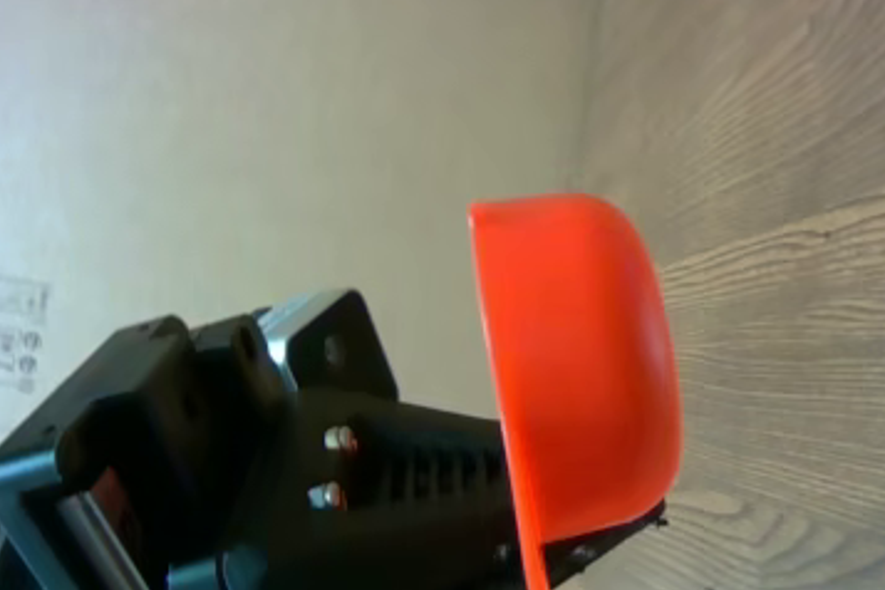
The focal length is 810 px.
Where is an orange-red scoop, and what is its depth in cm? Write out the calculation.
Position in the image: (571, 291)
Opposite edges: (504, 431), (677, 402)
Size in the image = √((677 - 504)² + (431 - 402)²) = 175 px
Real size ≈ 2.9 cm
Depth = focal length · real size / size in the image = 810 · 2.9 / 175 = 13.4 cm
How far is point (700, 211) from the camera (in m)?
0.58
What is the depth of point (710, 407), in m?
0.53
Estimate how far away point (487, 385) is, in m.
0.88
